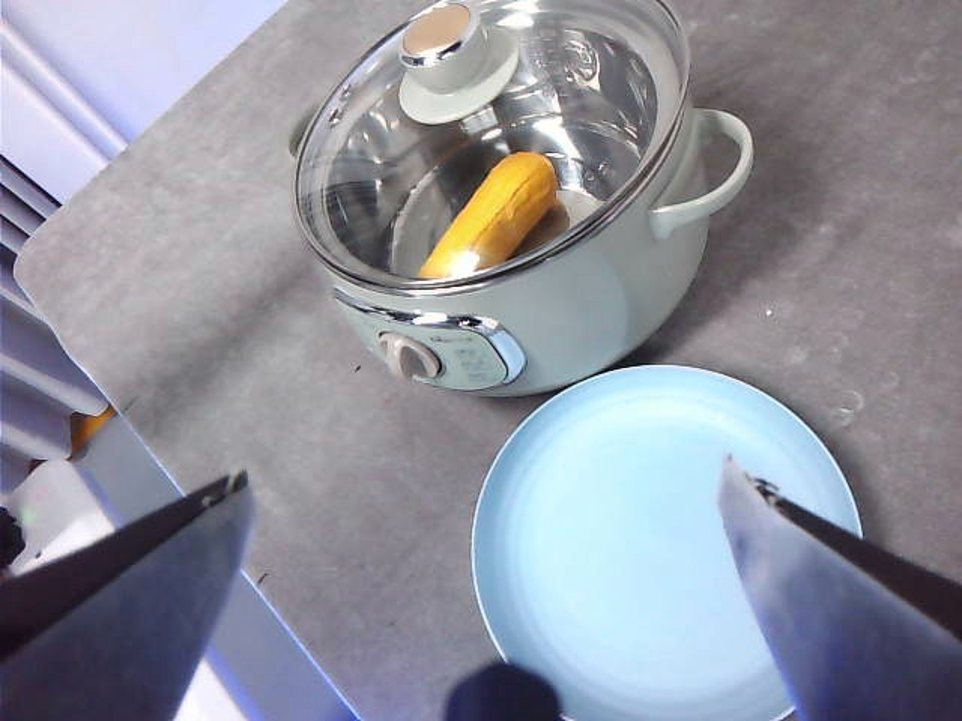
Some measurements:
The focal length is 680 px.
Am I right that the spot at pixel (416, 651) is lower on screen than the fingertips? yes
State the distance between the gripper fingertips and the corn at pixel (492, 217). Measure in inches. 12.3
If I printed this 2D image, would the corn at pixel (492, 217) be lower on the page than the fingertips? no
